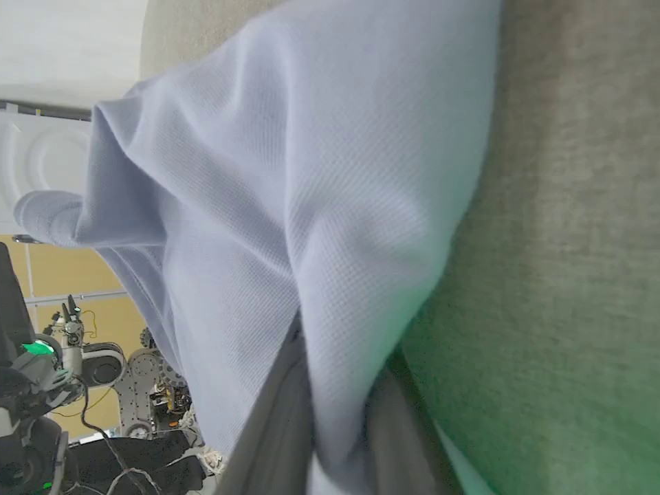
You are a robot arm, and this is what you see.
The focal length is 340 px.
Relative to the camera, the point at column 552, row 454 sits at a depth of 2.8 inches.
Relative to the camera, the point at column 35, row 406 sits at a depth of 9.5 inches.
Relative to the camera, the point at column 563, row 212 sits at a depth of 2.5 inches.
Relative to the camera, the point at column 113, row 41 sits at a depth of 31.8 inches.
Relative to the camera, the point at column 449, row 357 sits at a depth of 3.5 inches.
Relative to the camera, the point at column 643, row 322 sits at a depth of 2.2 inches.
